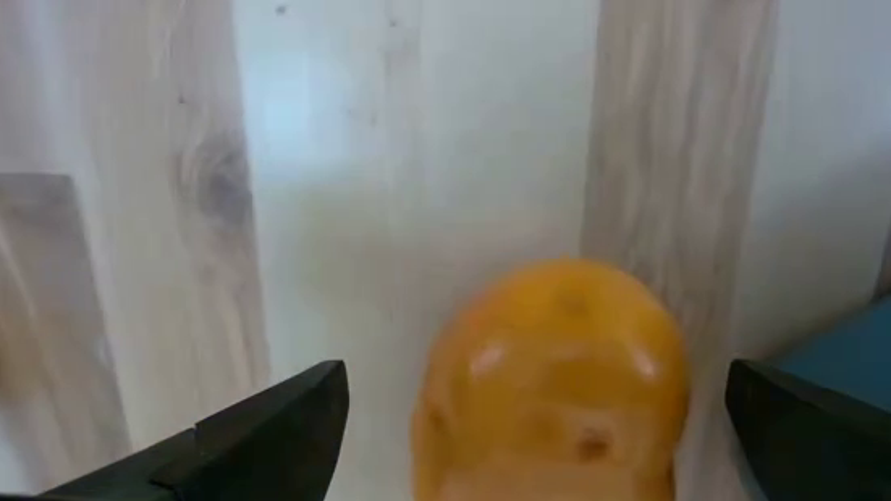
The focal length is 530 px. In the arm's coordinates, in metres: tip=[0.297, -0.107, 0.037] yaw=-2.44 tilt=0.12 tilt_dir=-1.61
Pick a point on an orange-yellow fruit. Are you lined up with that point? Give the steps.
Orange-yellow fruit: pixel (553, 411)
Where the gripper would land: (538, 388)
Error right in the image ≈ 0.001 m
Error up in the image ≈ 0.000 m
Image right, in the arm's axes = (cos(yaw), sin(yaw)) = (cos(-2.44), sin(-2.44)) = (-0.764, -0.645)
Image up, in the arm's axes = (-sin(yaw), cos(yaw)) = (0.645, -0.764)
Move = error right · image right + error up · image up = 0.001 · (-0.764, -0.645) + 0.000 · (0.645, -0.764) = (-0.001, -0.001) m
New position = tip + move = (0.297, -0.107) + (-0.001, -0.001) = (0.296, -0.108) m
Distance to move = √((-0.001)² + (-0.001)²) = 0.001 m
Lined up (within 0.02 m)? 0.001 < 0.02, so yes
